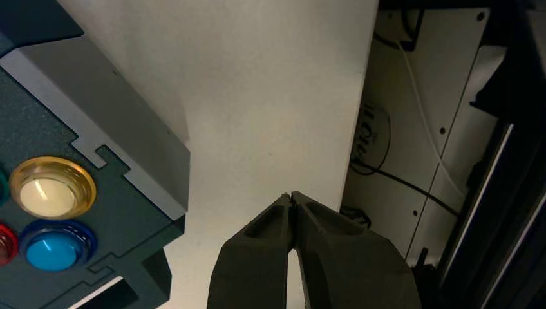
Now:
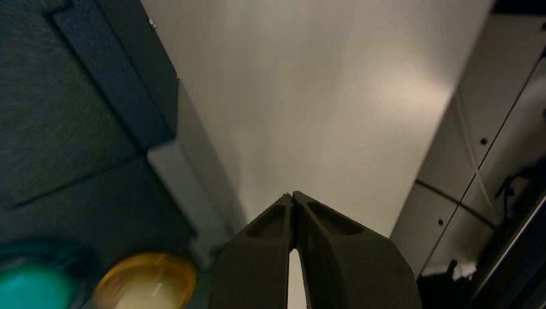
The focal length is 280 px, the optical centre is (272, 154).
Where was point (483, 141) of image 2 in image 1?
[441, 131]
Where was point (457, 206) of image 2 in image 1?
[427, 198]
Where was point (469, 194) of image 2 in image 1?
[436, 185]
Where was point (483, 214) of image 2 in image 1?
[449, 204]
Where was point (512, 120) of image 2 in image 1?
[463, 108]
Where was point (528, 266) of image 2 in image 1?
[480, 249]
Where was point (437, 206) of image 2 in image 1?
[410, 199]
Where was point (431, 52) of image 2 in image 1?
[317, 55]
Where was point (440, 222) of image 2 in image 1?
[415, 213]
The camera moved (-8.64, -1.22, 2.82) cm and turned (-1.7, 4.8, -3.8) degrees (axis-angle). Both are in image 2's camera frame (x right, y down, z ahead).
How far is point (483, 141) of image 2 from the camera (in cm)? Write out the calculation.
In image 1: (441, 131)
Lens distortion: small
With the camera's turn undone = (441, 131) rotated by (1.7, -4.8, 3.8) degrees = (412, 134)
Parallax in x = 412 - 483 = -71 px
Pixels from centre = 412 - 272 = 140 px
Depth = (focal length · move right - pixels from centre · move ahead) / parallax = (280 · (-8.64) - 140 · 2.82) / (-71) = (-2419.2 - 394.8) / (-71) = -2814 / (-71) = 39.6 cm
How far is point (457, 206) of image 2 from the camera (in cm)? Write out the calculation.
In image 1: (427, 198)
Lens distortion: small
With the camera's turn undone = (427, 198) rotated by (1.7, -4.8, 3.8) degrees = (394, 197)
Parallax in x = 394 - 457 = -63 px
Pixels from centre = 394 - 272 = 122 px
Depth = (focal length · move right - pixels from centre · move ahead) / parallax = (280 · (-8.64) - 122 · 2.82) / (-63) = (-2419.2 - 344.04) / (-63) = -2763.24 / (-63) = 43.9 cm
